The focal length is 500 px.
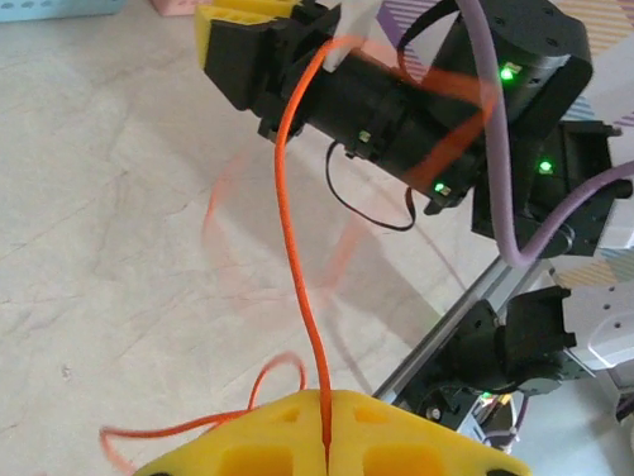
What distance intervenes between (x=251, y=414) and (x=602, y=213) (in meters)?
0.268

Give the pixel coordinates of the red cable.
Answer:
(292, 253)

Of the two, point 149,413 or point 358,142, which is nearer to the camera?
point 358,142

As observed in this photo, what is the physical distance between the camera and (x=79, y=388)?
1.064 ft

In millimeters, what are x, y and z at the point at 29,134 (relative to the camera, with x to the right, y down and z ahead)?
(-210, -76, 362)

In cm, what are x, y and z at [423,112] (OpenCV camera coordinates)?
(5.9, -7.0, 27.5)

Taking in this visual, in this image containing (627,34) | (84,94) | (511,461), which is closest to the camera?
(511,461)

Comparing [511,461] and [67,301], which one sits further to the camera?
[67,301]

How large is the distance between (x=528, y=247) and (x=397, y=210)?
1.030ft

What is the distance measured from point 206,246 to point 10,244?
0.467 ft

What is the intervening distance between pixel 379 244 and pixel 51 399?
0.347 m

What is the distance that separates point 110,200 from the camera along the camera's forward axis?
1.253 ft

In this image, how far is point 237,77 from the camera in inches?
11.76

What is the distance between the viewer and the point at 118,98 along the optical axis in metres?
0.417

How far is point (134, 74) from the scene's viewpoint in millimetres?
435

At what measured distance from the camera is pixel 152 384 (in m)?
0.353

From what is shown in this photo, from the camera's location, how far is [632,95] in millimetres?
629

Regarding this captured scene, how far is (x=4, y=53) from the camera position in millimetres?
371
